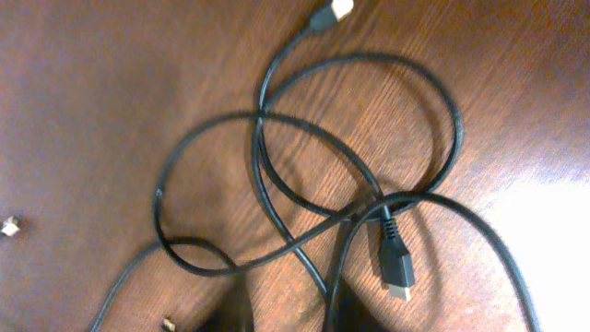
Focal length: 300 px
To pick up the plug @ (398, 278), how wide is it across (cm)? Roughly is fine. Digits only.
2
